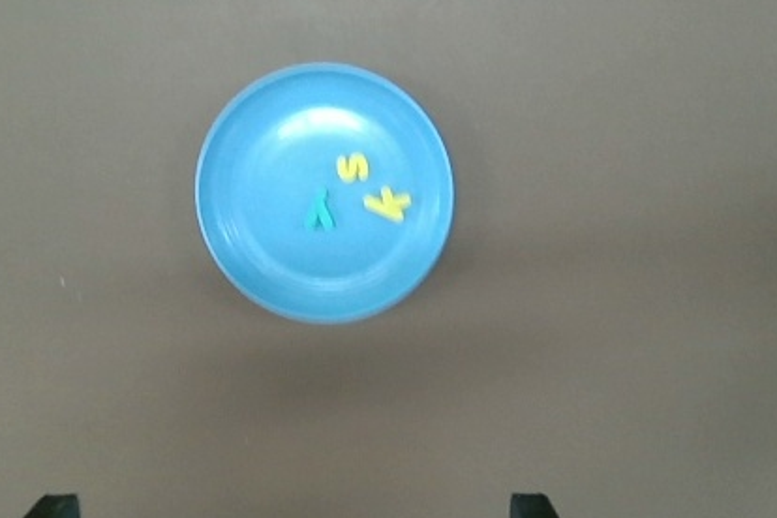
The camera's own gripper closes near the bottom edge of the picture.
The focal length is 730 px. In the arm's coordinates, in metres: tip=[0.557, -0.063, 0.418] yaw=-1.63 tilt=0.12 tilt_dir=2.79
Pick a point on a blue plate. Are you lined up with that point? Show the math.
Blue plate: at (323, 169)
Where the gripper would land: (348, 208)
Gap right in the image ≈ -0.019 m
Gap up in the image ≈ 0.031 m
Image right, in the arm's axes = (cos(yaw), sin(yaw)) = (cos(-1.63), sin(-1.63)) = (-0.059, -0.998)
Image up, in the arm's axes = (-sin(yaw), cos(yaw)) = (0.998, -0.059)
Move = gap right · image right + gap up · image up = -0.019 · (-0.059, -0.998) + 0.031 · (0.998, -0.059) = (0.032, 0.017) m
New position = tip + move = (0.557, -0.063) + (0.032, 0.017) = (0.589, -0.046) m
Length of the move = √(0.032² + 0.017²) = 0.036 m
Lined up (within 0.02 m)? 0.036 ≥ 0.02, so no
